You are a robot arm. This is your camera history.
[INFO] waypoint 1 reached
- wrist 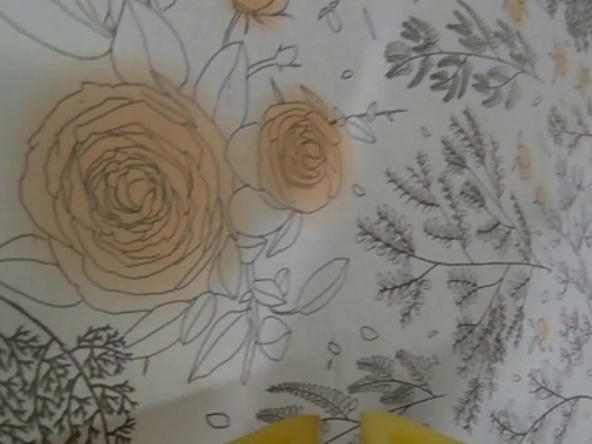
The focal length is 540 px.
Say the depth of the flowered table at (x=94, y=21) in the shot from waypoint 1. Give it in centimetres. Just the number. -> 9.6
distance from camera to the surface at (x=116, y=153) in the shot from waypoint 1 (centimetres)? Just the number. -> 9.6
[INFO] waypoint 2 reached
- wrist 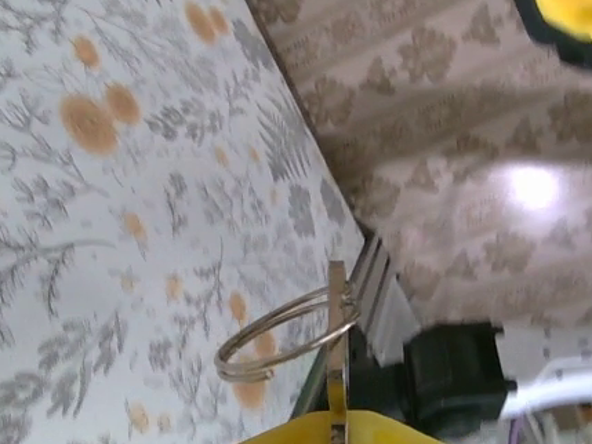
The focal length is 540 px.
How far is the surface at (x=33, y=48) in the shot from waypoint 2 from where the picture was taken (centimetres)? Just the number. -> 32.5
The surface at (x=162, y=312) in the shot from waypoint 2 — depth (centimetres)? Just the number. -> 33.7
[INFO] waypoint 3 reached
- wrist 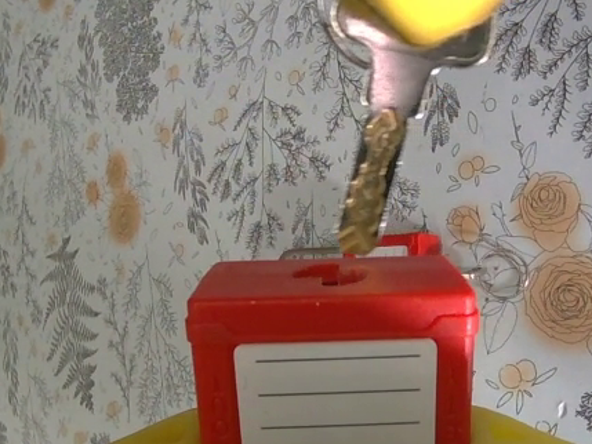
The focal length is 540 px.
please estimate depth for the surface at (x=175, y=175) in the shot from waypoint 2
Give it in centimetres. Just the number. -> 40.0
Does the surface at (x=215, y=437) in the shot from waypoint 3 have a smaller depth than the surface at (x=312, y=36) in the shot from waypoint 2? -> Yes
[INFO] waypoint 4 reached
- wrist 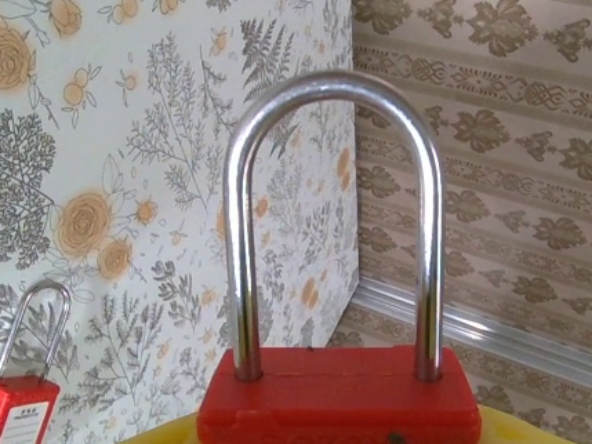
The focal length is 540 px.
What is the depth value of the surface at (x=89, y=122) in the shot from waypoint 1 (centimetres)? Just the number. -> 9.4
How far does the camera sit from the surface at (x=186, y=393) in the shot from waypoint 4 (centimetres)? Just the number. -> 51.0
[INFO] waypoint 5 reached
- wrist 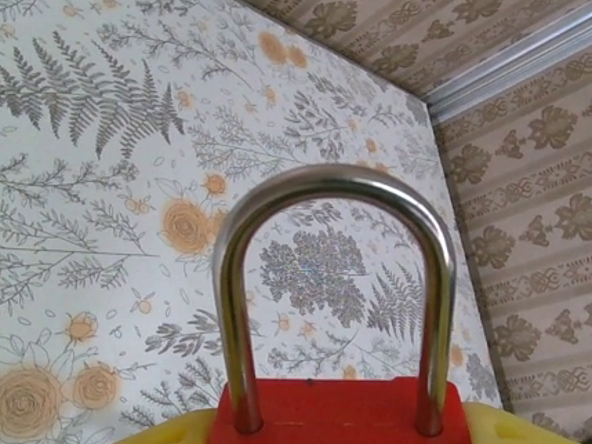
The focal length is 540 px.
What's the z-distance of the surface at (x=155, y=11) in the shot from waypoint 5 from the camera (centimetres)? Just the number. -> 49.9
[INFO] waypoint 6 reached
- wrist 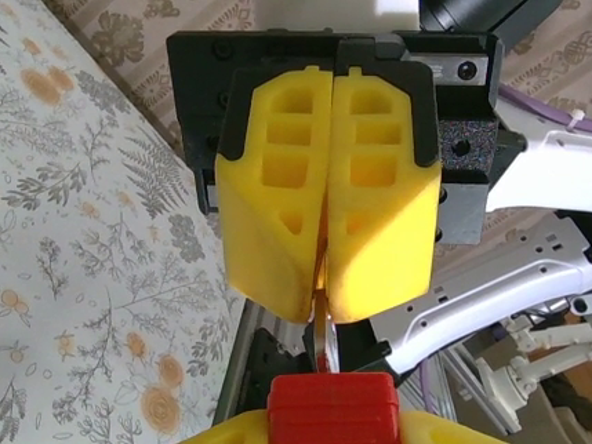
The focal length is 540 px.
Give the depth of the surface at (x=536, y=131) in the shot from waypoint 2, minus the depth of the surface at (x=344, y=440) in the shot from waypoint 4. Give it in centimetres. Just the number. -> 56.8
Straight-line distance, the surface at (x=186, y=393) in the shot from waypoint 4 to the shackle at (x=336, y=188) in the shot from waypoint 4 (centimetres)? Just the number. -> 33.6
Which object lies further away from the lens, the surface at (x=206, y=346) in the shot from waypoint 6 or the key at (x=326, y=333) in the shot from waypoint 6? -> surface at (x=206, y=346) in the shot from waypoint 6
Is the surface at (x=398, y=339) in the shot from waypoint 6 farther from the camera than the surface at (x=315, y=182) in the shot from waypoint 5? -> Yes
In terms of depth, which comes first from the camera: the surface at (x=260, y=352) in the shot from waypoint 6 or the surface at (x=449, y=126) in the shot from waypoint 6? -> surface at (x=449, y=126) in the shot from waypoint 6
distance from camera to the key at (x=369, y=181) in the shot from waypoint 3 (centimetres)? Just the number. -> 8.2
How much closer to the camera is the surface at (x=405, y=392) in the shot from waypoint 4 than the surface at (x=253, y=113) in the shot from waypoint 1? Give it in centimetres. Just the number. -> 4.0
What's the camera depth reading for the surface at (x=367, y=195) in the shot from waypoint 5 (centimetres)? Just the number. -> 6.3
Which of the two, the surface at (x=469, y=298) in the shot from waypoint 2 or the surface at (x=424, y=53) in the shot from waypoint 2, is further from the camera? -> surface at (x=469, y=298) in the shot from waypoint 2
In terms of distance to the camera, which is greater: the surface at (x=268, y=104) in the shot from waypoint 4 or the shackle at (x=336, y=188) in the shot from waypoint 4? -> shackle at (x=336, y=188) in the shot from waypoint 4
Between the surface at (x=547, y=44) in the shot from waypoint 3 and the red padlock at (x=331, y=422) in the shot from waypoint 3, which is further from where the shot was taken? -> surface at (x=547, y=44) in the shot from waypoint 3
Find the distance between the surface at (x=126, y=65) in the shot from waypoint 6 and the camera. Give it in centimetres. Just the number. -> 71.7
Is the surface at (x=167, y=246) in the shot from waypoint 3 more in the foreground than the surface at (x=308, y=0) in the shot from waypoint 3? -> No
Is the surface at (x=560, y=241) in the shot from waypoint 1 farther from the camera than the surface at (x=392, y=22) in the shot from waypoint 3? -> Yes
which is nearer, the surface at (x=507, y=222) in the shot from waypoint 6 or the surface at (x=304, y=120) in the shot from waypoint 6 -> surface at (x=304, y=120) in the shot from waypoint 6
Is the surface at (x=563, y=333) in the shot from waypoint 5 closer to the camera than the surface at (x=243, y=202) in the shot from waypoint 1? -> No
